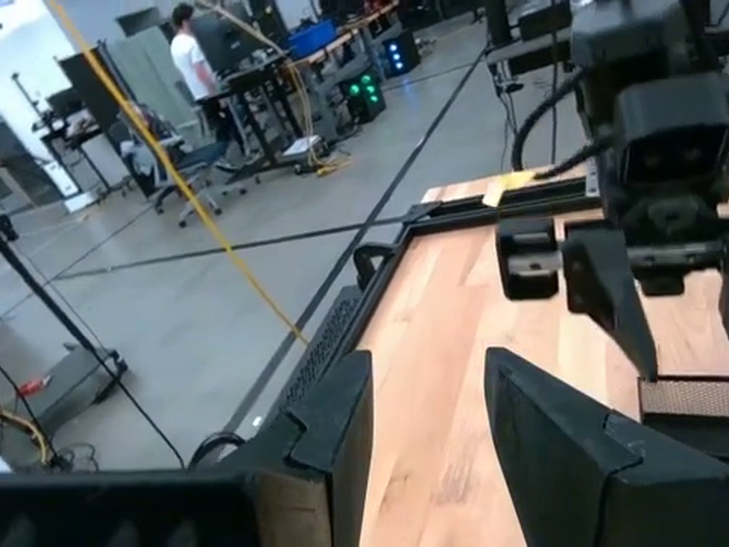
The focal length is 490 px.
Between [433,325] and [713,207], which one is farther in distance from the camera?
[433,325]

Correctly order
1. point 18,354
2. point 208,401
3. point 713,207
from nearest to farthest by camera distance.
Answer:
point 713,207, point 208,401, point 18,354

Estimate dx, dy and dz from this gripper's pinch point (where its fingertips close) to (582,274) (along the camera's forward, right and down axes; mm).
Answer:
(149, 102, -20)

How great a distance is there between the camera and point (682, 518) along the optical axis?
4.6cm

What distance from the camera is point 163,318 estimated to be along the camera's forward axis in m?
3.053

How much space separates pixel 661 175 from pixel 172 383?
2.476m

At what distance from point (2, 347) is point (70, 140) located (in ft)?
9.520

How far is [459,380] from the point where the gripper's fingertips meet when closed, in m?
0.435

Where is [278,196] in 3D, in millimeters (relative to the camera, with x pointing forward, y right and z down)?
(4181, -719, -645)

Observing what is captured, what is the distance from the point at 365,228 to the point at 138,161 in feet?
10.241

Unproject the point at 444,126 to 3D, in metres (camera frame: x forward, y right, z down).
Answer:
(4.065, 0.664, -1.214)

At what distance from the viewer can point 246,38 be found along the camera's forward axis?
13.793 ft

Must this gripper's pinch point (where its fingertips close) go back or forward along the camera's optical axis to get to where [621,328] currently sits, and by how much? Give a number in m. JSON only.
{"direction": "forward", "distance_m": 0.122}

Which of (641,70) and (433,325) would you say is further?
(433,325)

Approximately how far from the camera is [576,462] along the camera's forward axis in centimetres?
6.5

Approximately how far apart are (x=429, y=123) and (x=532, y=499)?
4415 mm

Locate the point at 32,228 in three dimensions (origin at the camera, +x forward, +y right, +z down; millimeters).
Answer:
(5644, -3741, -505)

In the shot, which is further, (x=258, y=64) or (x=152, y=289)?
(x=258, y=64)

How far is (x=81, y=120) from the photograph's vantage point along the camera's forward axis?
5576 millimetres

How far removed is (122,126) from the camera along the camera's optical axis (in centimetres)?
492.8

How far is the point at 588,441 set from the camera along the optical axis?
64 millimetres

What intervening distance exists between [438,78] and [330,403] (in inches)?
229.25

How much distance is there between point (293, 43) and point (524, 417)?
16.029ft

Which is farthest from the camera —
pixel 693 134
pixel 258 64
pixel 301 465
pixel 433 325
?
pixel 258 64

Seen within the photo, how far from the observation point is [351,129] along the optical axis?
5039mm

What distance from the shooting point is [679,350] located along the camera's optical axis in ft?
1.467

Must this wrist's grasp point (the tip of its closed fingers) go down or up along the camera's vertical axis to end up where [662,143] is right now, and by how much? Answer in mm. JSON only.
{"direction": "up", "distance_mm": 83}
